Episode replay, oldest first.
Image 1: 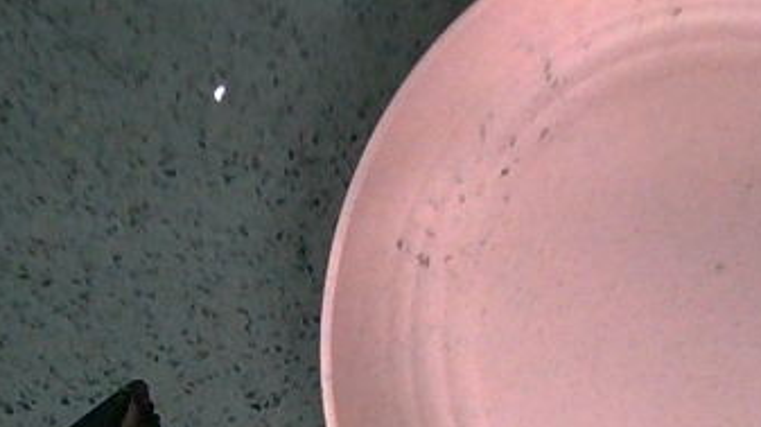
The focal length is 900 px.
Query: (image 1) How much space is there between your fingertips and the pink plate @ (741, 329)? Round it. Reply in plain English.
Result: I estimate 16 cm.
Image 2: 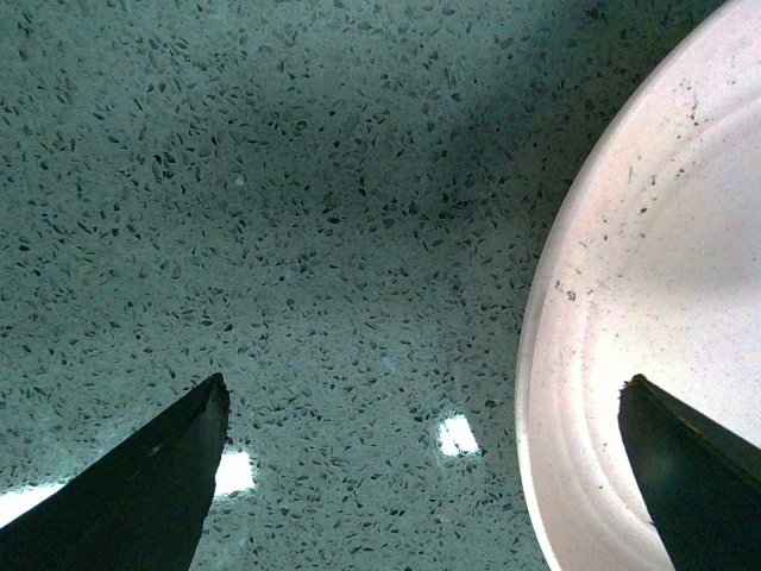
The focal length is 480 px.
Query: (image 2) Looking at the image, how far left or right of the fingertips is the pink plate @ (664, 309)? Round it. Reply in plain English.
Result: 8 cm to the right or so.
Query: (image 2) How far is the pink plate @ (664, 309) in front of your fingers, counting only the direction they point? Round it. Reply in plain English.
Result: 4 cm ahead.
